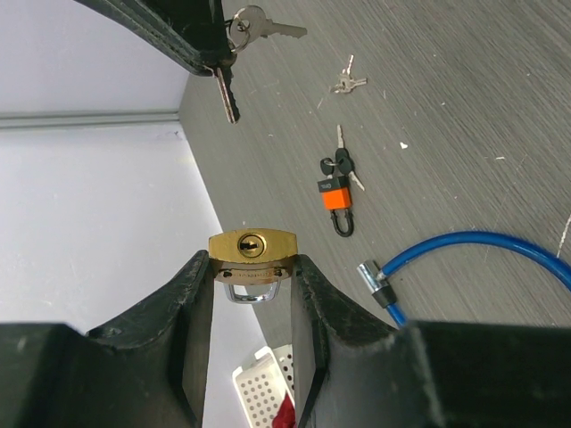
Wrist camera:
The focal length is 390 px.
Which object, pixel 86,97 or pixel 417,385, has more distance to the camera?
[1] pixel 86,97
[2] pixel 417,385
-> [1]
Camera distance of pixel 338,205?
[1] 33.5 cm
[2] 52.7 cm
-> [2]
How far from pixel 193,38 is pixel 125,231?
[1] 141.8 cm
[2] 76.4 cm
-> [2]
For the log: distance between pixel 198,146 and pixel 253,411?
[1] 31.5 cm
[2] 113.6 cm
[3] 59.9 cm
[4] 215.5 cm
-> [3]
